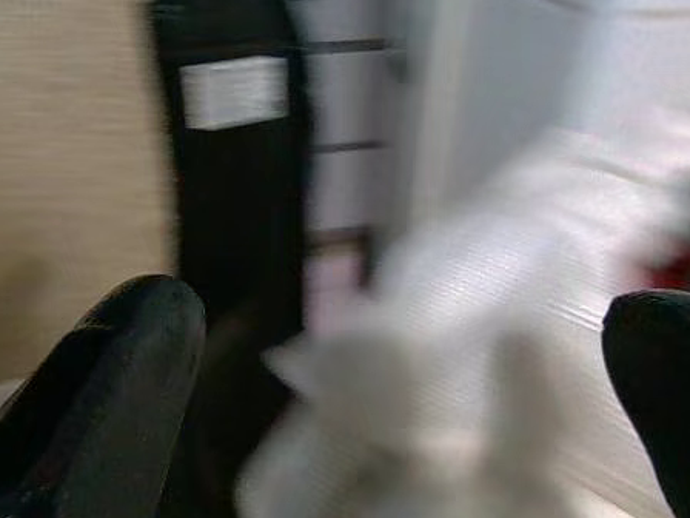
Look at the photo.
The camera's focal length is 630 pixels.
Q1. How much more distant from the viewpoint is pixel <137, 235> than the white bag near <481, 409>?
A1. 10.7 inches

Q2. Please report the distance between the lens and pixel <103, 457>.
A2. 2.6 inches

Q3. For my depth test, please say which of pixel <402, 150> and pixel <659, 173> is the farther object.
A3. pixel <402, 150>

Q4. What distance is pixel <82, 356> from the camera at?
A4. 2.9 inches

Q5. Judging by depth only, is pixel <144, 344> nearer to the viewer than pixel <65, 273>?
A5. yes

Q6. distance from pixel <137, 235> to the white bag near <481, 409>?
A6. 13.0 inches

